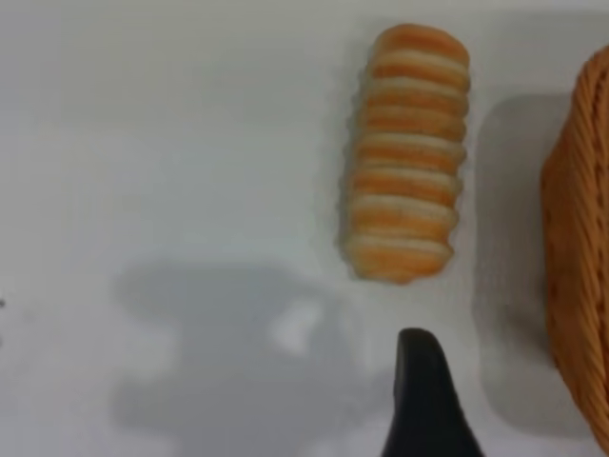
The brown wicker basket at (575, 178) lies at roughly 10.6 in from the camera.
